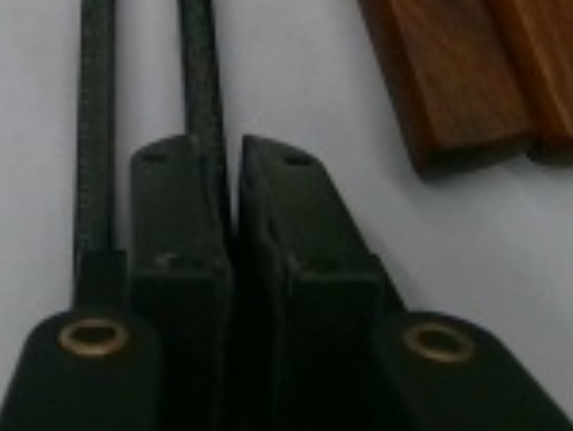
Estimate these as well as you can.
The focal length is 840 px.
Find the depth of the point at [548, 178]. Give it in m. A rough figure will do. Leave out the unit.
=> 0.12
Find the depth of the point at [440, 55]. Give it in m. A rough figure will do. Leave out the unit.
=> 0.11
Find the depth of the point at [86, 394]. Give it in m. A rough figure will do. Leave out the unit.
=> 0.06
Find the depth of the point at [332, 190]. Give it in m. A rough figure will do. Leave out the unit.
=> 0.09
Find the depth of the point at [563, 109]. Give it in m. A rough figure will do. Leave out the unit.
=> 0.11
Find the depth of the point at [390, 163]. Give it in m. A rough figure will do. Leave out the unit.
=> 0.12
